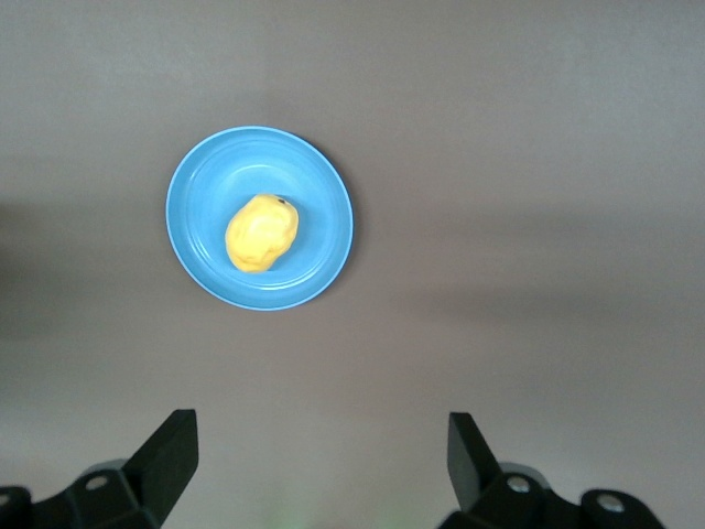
Please tell me whether point <458, 421> or point <301, 298> is farther from the camera.
Answer:
Point <301, 298>.
distance from camera to point <626, 335> (cm)?
Answer:
Around 50.2 centimeters.
please estimate depth for point <533, 354>
Answer in cm.
Answer:
Around 51.4 centimeters.
Need depth of point <596, 353> from the camera. Answer in cm.
Answer:
Around 51.0 centimeters.
Estimate depth: point <517, 271>. Answer in cm.
Answer:
Around 48.4 centimeters.
